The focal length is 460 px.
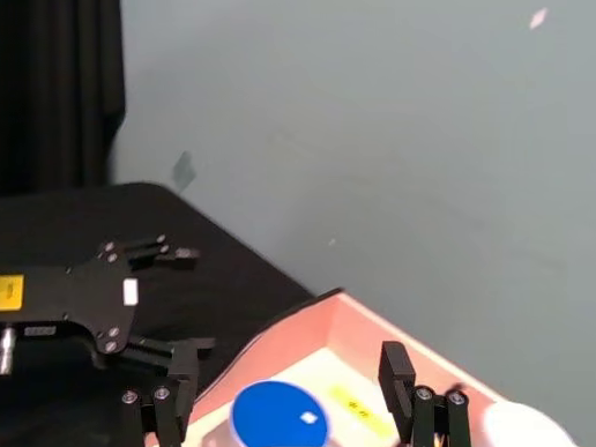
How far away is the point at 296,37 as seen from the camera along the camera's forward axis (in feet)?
1.821

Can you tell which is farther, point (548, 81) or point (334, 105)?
point (334, 105)

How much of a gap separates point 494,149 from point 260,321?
0.313 m

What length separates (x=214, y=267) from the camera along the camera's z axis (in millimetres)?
621

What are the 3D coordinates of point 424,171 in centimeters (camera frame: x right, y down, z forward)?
(12.9, -5.4, 47.3)

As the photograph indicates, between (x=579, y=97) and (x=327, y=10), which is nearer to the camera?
(x=579, y=97)

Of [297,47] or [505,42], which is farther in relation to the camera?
[297,47]

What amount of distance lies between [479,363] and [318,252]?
8.92 inches

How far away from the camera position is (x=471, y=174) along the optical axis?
0.440 meters

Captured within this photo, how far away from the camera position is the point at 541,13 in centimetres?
37.5

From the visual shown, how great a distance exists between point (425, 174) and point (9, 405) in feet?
1.420

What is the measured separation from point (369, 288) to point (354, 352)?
7.74 inches

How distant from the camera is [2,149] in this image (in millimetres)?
811

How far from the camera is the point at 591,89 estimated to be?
36.3 centimetres

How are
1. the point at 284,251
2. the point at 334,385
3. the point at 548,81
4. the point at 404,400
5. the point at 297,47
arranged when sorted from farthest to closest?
the point at 284,251, the point at 297,47, the point at 548,81, the point at 334,385, the point at 404,400

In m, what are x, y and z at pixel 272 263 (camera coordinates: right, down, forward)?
(-0.039, 0.059, 0.667)

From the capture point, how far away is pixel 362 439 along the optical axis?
0.309m

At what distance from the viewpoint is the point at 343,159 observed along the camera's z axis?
541 mm

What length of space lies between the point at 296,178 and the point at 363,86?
6.08 inches

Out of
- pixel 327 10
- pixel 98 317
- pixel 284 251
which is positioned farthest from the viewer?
pixel 284 251

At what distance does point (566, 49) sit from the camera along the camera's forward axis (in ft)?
1.209

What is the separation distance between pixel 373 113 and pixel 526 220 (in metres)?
0.188

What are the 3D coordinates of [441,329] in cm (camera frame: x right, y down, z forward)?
(15.2, 11.3, 49.6)
